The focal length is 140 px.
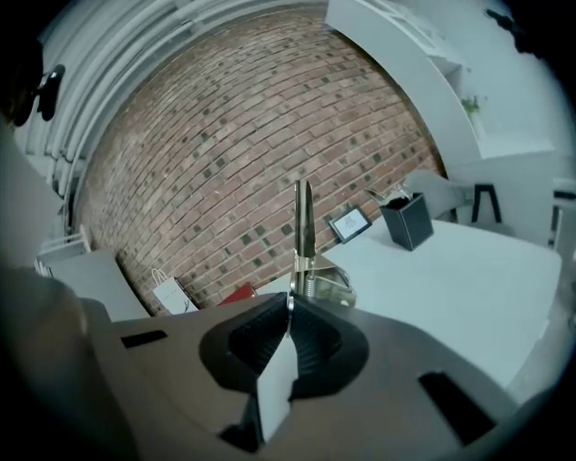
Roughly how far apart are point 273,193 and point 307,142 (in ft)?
0.850

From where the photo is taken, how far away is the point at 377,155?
0.515 meters

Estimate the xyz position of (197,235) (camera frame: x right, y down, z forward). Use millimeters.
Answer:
(-432, 27, 584)

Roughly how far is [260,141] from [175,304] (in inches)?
33.86

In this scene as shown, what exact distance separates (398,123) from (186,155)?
106.2 cm

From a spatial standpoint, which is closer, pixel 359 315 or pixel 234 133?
pixel 359 315

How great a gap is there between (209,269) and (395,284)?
2.374 ft

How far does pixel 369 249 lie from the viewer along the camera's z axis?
1.288ft

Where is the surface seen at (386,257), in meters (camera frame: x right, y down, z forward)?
(0.260, 0.073, 0.316)

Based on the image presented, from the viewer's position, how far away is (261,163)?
0.529 metres

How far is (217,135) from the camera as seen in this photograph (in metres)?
0.503

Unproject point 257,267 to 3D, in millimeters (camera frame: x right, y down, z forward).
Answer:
(-137, 171, 608)

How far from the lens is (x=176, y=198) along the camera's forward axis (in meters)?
0.552

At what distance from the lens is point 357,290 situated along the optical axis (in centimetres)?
29.1

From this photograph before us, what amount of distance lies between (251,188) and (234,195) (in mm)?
82

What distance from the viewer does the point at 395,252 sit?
1.012ft

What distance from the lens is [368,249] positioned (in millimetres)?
400

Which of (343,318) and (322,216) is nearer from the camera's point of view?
(343,318)

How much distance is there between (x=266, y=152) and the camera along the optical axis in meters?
0.520

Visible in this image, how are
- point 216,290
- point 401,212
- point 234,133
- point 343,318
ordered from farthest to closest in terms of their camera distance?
1. point 216,290
2. point 234,133
3. point 401,212
4. point 343,318

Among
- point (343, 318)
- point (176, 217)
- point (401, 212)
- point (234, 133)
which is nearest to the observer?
point (343, 318)

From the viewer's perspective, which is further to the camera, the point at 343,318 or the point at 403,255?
the point at 403,255

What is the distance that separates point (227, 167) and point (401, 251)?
685mm
